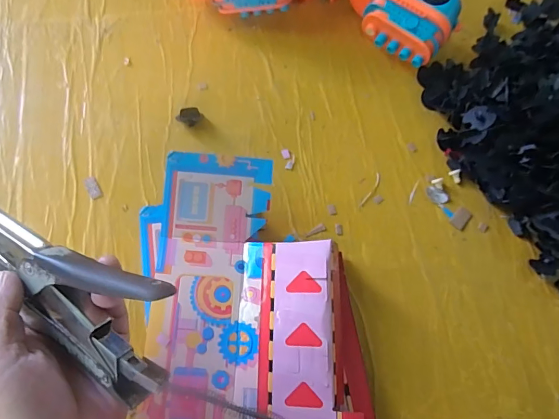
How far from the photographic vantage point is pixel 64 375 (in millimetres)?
230

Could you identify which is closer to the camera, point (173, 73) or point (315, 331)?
point (315, 331)

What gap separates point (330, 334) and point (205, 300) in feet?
0.395

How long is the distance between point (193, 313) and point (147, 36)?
0.370 meters

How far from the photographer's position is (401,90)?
0.535 m

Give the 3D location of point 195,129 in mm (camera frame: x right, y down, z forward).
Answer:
(-102, -94, 476)

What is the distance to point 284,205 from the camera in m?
0.451

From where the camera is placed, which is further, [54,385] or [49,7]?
[49,7]

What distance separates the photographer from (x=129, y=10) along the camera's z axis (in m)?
0.537

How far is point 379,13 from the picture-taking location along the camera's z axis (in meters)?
0.526

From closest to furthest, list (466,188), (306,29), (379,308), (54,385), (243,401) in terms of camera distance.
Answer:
(54,385), (243,401), (379,308), (466,188), (306,29)

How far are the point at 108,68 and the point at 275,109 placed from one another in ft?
0.713

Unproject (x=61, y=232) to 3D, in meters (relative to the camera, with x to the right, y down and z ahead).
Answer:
(-0.234, 0.025, 0.403)

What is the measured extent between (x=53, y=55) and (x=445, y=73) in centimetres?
49.5

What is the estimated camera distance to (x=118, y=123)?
46.6cm

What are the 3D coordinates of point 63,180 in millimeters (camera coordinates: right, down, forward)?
(-244, -32, 427)

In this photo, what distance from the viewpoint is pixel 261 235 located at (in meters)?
0.436

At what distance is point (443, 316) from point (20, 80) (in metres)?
0.559

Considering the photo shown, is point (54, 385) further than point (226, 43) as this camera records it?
No

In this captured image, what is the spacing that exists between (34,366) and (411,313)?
0.348 metres

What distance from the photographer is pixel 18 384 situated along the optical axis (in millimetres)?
200

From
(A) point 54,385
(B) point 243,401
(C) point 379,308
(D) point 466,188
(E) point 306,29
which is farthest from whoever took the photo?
(E) point 306,29

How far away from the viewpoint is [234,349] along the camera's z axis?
1.169 ft
